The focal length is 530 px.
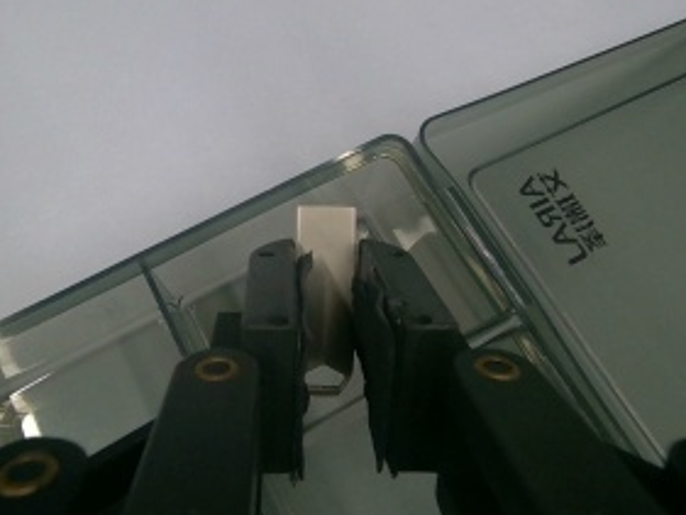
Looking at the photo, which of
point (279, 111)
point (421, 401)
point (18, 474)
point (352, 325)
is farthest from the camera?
point (279, 111)

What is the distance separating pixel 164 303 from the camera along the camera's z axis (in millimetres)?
138

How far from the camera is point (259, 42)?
0.176 meters

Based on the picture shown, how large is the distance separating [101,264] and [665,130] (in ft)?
0.577

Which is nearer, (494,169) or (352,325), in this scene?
(352,325)

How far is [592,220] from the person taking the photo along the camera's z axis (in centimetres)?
16.2

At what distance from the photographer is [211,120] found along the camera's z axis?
0.164m

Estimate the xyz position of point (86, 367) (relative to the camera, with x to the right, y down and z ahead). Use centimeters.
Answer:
(-6.9, 3.0, 13.6)

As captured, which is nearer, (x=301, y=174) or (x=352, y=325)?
(x=352, y=325)

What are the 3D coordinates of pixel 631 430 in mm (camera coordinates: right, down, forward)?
(74, 45, 146)

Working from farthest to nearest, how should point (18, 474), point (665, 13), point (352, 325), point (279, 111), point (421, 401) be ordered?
point (665, 13), point (279, 111), point (352, 325), point (421, 401), point (18, 474)

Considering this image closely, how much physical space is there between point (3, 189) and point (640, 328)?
187 mm

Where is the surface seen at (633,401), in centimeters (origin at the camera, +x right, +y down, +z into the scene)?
(7.5, 3.8, 14.8)

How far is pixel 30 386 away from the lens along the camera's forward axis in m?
0.132

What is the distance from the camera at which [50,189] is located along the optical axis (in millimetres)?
150

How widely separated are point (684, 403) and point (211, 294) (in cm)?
12.9

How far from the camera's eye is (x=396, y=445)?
0.262 feet

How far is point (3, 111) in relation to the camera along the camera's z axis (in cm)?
15.5

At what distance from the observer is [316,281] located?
0.098 metres

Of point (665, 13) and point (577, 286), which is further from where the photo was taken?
point (665, 13)

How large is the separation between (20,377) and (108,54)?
105mm

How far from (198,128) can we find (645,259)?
0.137m

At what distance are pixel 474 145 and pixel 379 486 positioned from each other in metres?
0.099
